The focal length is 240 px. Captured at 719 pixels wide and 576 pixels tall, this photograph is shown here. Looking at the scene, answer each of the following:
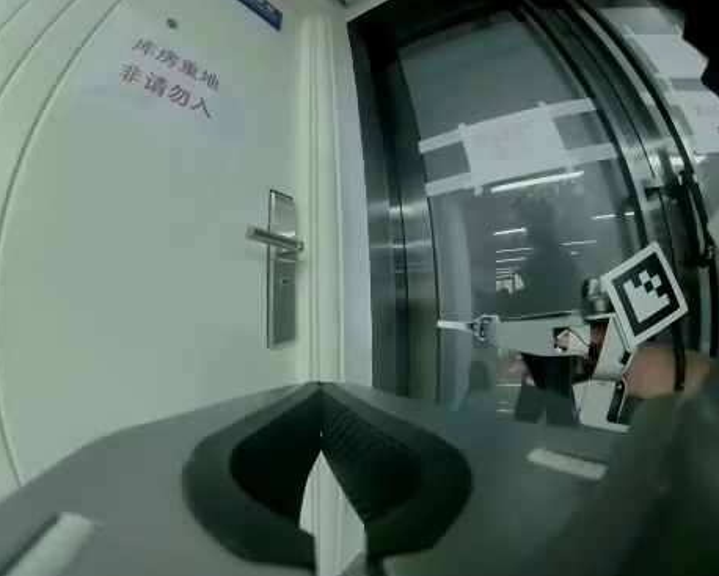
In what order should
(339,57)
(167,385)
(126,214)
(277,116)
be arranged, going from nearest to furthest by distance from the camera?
(126,214) < (167,385) < (277,116) < (339,57)

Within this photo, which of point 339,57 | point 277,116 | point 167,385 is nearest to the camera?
point 167,385

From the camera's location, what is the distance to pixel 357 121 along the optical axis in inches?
30.92

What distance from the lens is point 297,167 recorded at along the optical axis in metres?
0.531

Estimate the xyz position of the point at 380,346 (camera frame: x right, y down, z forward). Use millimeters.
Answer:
(69, 184, 750)

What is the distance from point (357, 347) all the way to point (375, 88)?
1000 millimetres

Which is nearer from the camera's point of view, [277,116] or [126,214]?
[126,214]

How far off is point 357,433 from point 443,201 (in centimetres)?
84.5

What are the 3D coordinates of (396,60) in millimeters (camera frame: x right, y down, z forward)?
(218, -1076, 856)

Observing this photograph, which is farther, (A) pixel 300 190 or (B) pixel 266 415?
(A) pixel 300 190

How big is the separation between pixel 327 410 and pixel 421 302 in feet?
2.469

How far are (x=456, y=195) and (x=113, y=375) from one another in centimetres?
96.9

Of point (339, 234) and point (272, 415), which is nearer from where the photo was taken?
point (272, 415)

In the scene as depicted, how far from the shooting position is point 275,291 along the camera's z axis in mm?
456

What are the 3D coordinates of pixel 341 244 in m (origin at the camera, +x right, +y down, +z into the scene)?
(-0.044, -0.110, 0.584)

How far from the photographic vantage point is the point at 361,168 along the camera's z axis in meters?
0.777

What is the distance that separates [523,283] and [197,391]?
0.858 m

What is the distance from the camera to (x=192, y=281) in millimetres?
318

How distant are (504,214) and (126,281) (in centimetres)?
93.6

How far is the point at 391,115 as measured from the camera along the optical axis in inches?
34.08

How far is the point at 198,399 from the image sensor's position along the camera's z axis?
12.38 inches

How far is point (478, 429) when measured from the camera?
0.235 ft

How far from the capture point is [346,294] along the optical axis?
1.948 ft
